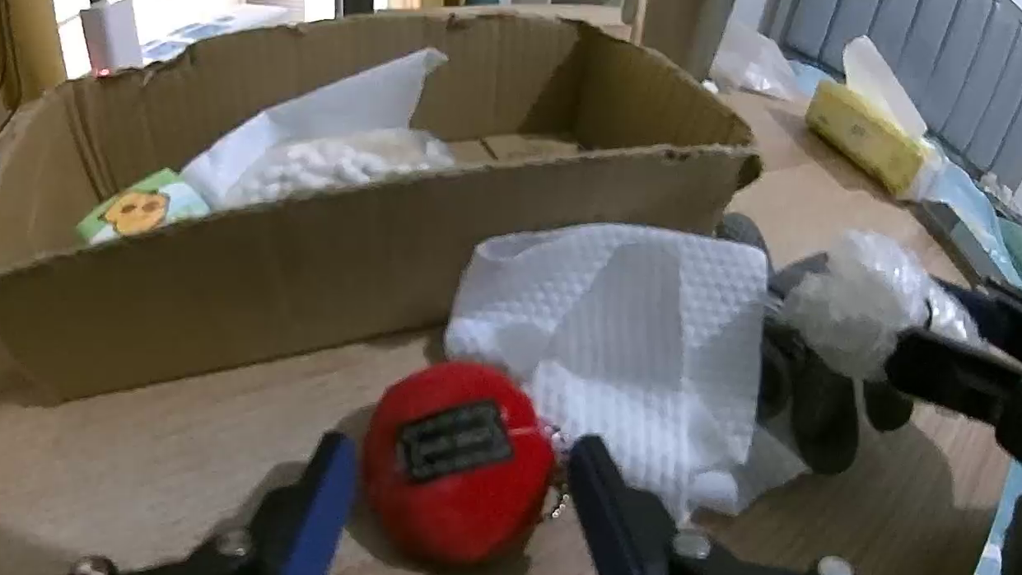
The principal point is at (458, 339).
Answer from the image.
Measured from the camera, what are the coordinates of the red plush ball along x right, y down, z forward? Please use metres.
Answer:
-0.001, 0.030, 0.112
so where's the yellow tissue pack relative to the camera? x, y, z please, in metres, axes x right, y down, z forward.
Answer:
0.320, -0.174, 0.307
